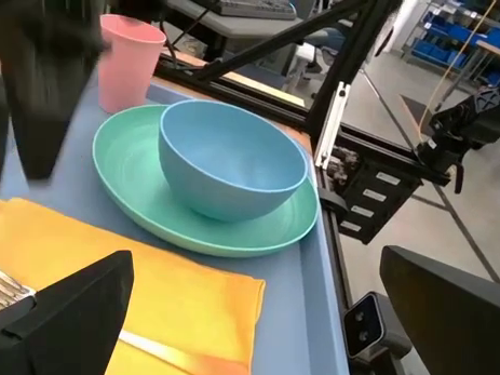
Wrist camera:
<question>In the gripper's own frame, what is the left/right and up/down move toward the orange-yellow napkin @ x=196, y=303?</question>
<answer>1 inch to the left; 5 inches down</answer>
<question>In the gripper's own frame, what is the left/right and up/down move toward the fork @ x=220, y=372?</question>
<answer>0 inches to the left; 5 inches down</answer>
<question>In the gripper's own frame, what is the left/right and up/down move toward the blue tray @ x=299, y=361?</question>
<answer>2 inches to the right; 6 inches down</answer>
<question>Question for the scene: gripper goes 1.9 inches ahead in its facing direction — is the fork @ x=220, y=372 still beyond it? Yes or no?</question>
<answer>Yes</answer>
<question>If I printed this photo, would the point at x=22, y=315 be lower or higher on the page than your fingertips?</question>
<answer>Lower</answer>
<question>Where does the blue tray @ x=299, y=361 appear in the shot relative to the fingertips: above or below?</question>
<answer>Below</answer>
